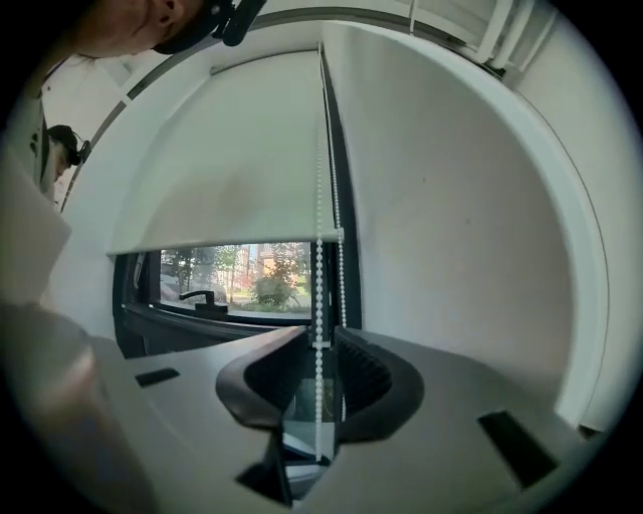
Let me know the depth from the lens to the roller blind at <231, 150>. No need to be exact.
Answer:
Around 11 inches.
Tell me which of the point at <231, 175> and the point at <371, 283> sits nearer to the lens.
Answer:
The point at <371, 283>.
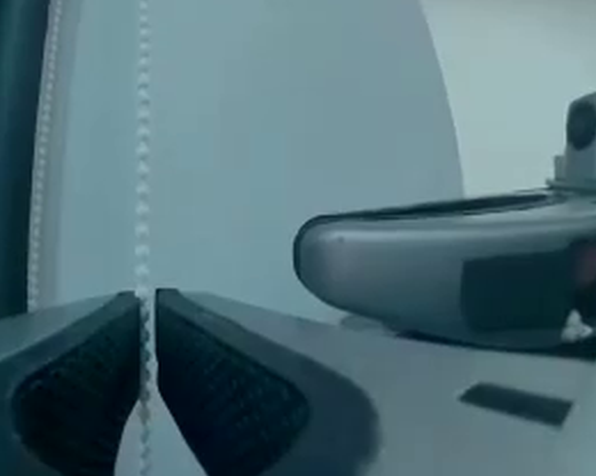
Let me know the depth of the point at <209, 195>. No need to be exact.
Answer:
Around 7 inches.
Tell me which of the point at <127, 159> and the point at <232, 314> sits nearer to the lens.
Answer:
The point at <232, 314>.
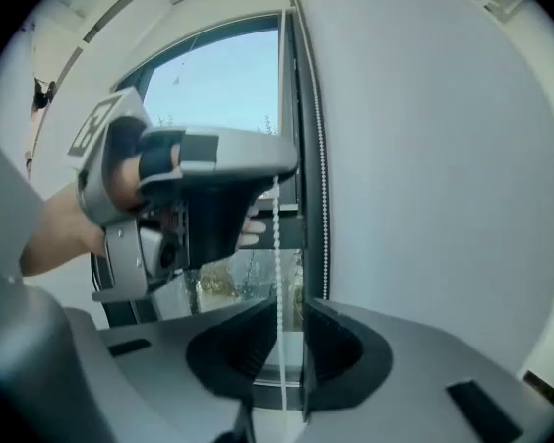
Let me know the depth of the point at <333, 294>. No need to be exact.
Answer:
Around 9 inches.
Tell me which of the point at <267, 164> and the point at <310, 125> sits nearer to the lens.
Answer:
The point at <267, 164>.
